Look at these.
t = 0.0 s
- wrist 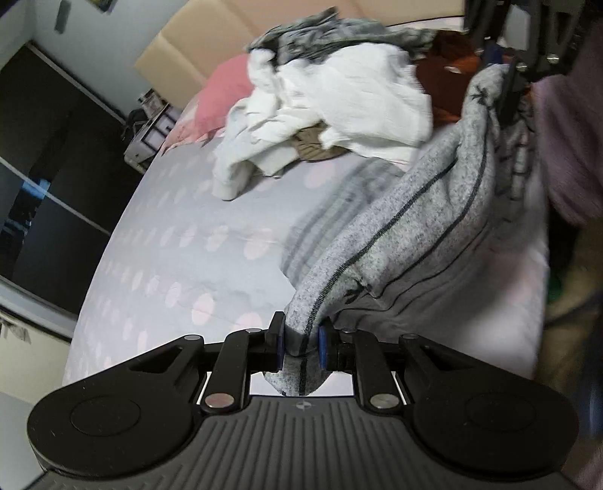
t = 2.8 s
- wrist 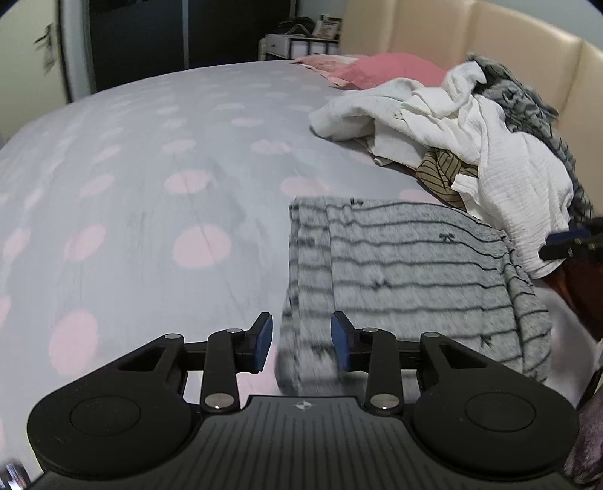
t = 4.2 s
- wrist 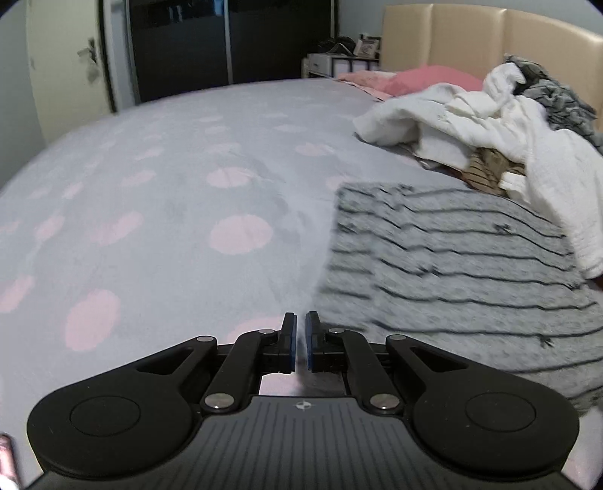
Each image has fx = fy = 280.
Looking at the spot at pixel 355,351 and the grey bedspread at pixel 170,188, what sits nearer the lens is the spot at pixel 355,351.
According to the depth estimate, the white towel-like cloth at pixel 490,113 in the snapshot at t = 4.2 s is 0.349 m from the camera.
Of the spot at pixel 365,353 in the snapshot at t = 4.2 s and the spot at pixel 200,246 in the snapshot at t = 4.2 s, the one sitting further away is the spot at pixel 200,246 in the snapshot at t = 4.2 s.
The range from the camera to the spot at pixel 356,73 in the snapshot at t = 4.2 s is 1.155 m.
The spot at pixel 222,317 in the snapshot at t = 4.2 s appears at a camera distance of 0.221 m.
